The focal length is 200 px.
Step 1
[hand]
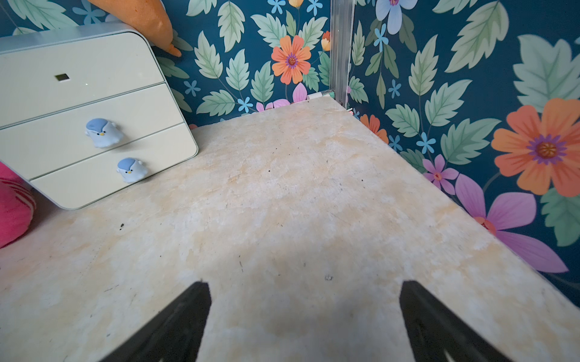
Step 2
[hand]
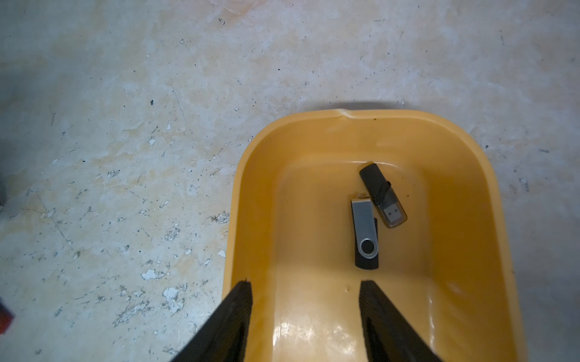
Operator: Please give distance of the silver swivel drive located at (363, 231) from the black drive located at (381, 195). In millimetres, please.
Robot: 33 mm
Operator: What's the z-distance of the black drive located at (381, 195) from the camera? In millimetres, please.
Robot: 177 mm
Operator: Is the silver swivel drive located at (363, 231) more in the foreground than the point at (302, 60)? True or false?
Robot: true
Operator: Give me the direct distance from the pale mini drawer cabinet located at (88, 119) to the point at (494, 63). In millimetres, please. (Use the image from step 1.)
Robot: 465 mm
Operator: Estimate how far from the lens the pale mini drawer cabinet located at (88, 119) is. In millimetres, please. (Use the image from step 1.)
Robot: 245 mm
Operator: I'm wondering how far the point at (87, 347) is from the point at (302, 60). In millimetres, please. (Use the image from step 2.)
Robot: 341 mm
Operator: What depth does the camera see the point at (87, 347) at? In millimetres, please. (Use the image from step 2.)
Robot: 191 mm
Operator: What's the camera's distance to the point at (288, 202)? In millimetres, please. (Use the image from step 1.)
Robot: 262 mm
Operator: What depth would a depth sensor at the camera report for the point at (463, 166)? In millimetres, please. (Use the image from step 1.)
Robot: 273 mm
